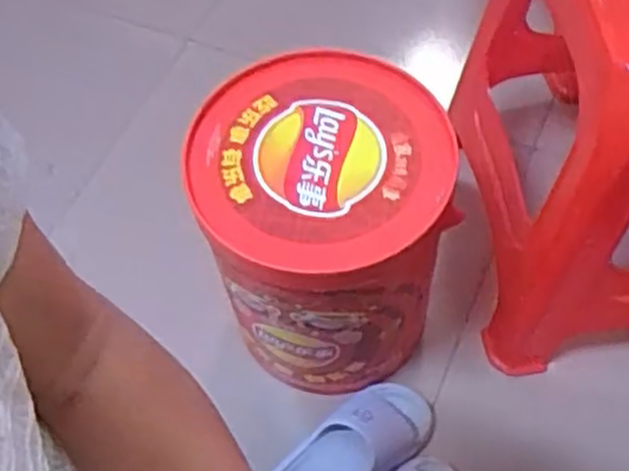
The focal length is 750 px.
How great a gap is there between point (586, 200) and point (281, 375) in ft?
1.333

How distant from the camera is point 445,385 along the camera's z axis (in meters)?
0.939

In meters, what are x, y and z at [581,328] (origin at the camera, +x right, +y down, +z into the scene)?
(0.316, 0.110, 0.887)

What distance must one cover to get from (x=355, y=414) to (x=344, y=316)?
0.192 meters

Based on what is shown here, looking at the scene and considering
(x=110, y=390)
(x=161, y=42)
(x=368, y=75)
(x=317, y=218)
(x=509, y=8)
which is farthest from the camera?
(x=161, y=42)

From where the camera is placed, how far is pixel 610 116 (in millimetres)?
698

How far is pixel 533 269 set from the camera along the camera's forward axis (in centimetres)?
84.6

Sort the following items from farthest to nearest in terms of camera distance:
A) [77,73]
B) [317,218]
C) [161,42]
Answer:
1. [77,73]
2. [161,42]
3. [317,218]

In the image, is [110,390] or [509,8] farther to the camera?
[509,8]

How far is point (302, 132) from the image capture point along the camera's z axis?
72.3 centimetres

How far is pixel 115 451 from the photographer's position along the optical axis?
346 mm

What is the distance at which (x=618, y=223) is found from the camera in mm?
757

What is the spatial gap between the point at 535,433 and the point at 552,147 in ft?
1.638

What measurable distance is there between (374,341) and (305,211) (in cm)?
21.5

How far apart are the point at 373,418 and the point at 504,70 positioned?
0.524 meters

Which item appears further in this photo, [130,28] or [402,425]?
[130,28]

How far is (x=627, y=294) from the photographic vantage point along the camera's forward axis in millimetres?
830

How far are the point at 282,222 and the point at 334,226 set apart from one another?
4.7 cm

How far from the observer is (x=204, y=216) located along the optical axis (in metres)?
0.674

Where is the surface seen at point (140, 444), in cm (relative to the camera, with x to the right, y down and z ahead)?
(-7.9, 9.6, 34.6)

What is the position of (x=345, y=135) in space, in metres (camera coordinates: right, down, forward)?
(0.030, -0.096, 0.721)

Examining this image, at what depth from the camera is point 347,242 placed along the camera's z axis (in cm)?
66.7

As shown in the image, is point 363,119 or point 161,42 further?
point 161,42
